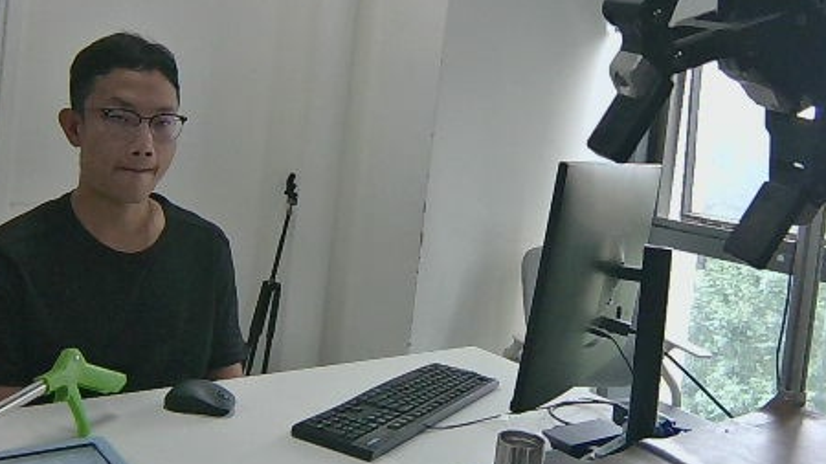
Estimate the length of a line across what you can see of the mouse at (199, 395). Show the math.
Real size ≈ 9.8 cm
Endpoints: (168, 393), (234, 399)
Apparent size = √((234 - 168)² + (399 - 393)²) = 66 px
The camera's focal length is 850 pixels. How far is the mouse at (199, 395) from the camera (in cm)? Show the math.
Depth = focal length × real size / apparent size = 850 × 9.8 / 66 = 126.2 cm
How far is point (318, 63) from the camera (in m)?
2.707
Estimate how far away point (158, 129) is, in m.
1.415
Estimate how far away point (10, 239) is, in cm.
134.2
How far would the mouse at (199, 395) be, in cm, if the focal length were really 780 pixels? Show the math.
Depth = focal length × real size / apparent size = 780 × 9.8 / 66 = 115.8 cm
